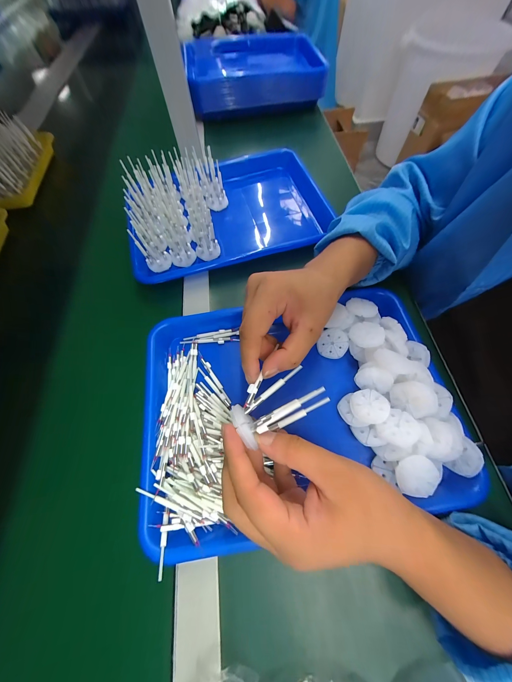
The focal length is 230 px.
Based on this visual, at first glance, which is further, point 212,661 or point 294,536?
point 212,661

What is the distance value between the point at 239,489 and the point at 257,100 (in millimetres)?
769

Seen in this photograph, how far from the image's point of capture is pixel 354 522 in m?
0.14

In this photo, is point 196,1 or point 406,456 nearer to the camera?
point 406,456

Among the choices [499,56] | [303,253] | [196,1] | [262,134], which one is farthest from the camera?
[499,56]

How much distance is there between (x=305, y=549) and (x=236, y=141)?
75.2 cm

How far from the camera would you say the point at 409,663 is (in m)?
0.19

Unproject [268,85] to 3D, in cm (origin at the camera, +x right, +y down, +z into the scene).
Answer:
(2.8, -57.4, 50.9)

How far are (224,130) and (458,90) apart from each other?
1.45 m

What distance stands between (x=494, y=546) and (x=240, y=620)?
0.728 ft

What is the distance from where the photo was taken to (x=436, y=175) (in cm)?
26.5

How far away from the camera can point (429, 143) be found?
4.033 feet

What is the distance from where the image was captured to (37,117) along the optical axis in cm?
118.6

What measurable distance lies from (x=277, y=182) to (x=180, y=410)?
461 mm

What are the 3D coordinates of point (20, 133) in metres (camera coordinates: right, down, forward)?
(-0.486, -0.430, 0.468)

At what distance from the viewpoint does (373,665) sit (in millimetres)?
189

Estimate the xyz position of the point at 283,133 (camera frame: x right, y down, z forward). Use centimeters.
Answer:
(6.9, -51.5, 56.3)

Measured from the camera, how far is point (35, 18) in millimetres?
1157

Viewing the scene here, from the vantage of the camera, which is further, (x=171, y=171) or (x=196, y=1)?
(x=196, y=1)

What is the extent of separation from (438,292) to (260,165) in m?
0.39

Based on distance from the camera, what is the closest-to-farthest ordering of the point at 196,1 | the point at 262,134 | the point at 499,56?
the point at 262,134
the point at 196,1
the point at 499,56

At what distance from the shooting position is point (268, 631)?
0.20 m

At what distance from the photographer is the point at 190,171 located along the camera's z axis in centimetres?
37.8
